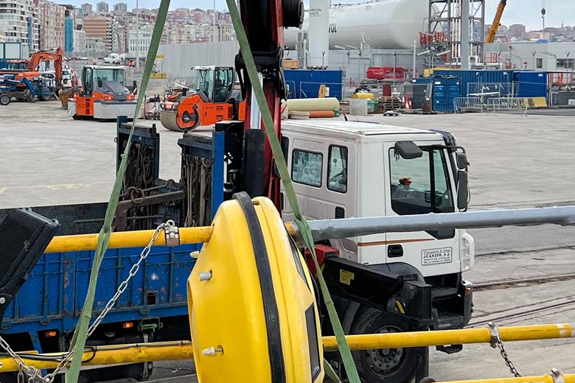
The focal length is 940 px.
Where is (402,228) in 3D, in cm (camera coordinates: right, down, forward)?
(54, 17, 469)

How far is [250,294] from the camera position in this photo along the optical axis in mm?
3093

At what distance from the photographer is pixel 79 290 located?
7.97m

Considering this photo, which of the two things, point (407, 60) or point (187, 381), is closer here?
point (187, 381)

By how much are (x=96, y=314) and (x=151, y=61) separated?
4.92 metres

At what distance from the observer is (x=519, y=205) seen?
19.4 m

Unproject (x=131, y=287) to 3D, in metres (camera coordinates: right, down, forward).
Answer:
(-1.38, 0.85, 8.32)

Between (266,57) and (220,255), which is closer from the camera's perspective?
(220,255)

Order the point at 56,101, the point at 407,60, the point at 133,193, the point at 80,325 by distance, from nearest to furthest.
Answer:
the point at 80,325 → the point at 133,193 → the point at 56,101 → the point at 407,60

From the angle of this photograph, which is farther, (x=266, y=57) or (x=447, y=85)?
(x=447, y=85)

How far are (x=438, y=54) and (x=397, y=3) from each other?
15.2 feet

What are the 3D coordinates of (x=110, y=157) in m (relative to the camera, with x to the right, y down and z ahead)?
(-4.78, -0.90, 25.17)

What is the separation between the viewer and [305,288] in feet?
10.7

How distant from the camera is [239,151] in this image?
8206 mm

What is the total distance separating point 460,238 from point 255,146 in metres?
3.06

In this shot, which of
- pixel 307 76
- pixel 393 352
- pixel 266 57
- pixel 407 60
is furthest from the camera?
pixel 407 60

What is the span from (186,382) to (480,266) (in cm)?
681

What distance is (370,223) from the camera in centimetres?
475

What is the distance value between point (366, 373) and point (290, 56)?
5353 cm

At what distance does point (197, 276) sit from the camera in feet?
11.3

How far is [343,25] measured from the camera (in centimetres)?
7083

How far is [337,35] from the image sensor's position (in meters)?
71.5

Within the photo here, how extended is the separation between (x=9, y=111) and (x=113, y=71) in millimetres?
7260
